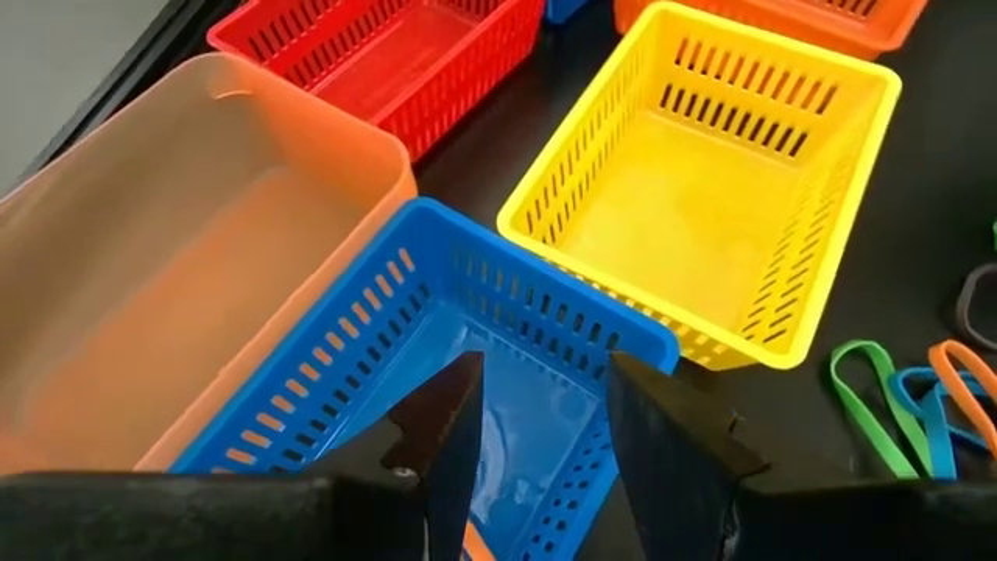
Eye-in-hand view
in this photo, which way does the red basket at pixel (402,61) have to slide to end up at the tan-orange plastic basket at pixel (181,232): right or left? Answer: left
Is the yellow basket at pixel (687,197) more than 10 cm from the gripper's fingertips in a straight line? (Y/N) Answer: Y
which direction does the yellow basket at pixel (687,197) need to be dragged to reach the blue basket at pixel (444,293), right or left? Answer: left
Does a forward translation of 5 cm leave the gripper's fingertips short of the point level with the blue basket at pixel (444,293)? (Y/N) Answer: Y
